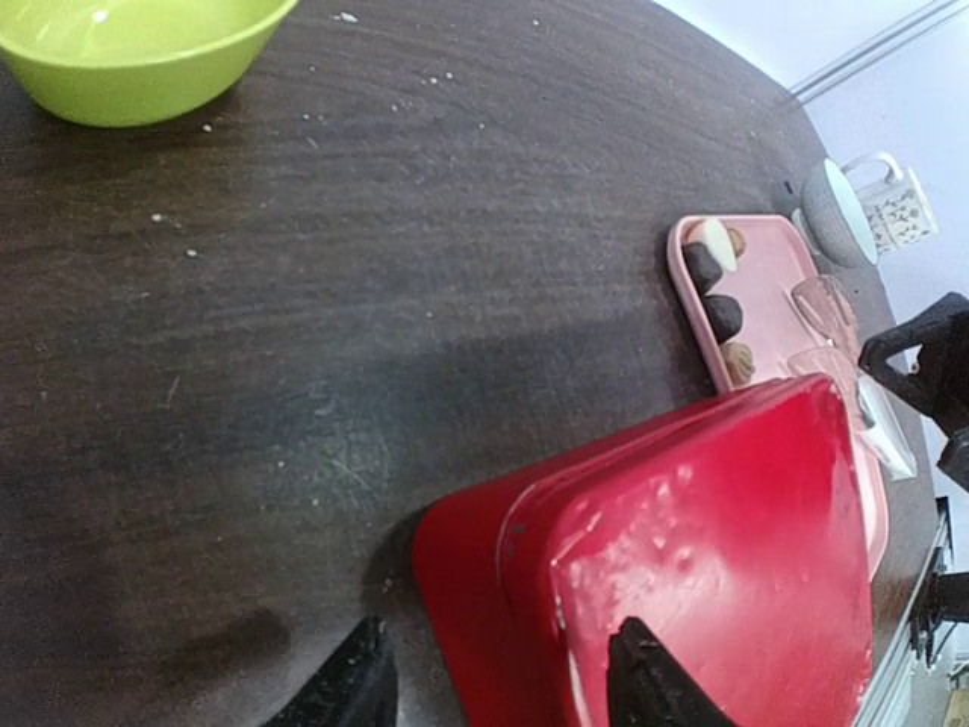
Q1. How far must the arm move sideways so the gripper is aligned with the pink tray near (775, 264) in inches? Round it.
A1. Right by 8 in

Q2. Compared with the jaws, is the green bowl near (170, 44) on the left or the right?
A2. Left

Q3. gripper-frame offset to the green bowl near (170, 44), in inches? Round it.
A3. Left by 5 in; up by 6 in; forward by 4 in

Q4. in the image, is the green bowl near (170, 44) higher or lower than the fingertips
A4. Higher

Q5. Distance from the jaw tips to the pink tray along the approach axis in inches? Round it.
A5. 12 in

